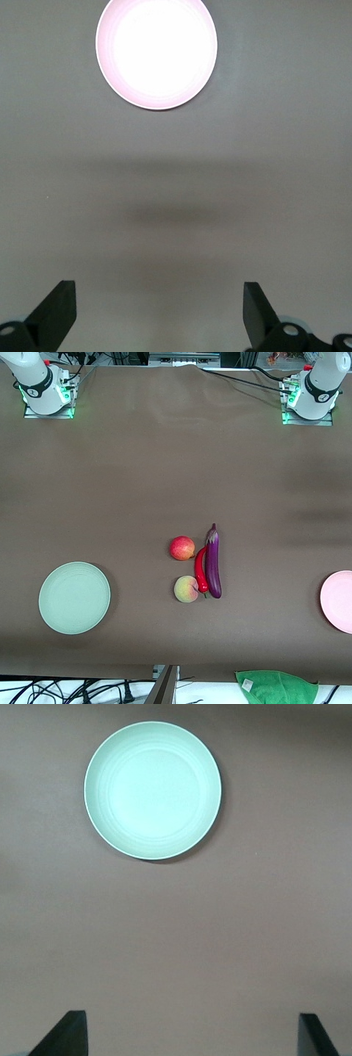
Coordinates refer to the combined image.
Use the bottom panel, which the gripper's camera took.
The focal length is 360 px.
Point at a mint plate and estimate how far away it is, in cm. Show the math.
Location: (153, 791)
Edges: (83, 791), (221, 791)
Apparent size = 221 - 83 = 138 px
Real size ~ 23.1 cm
Distance from the camera = focal length * real size / apparent size = 360 * 23.1 / 138 = 60.3 cm
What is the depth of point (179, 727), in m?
0.586
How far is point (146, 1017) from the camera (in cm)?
63.1
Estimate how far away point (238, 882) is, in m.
0.617
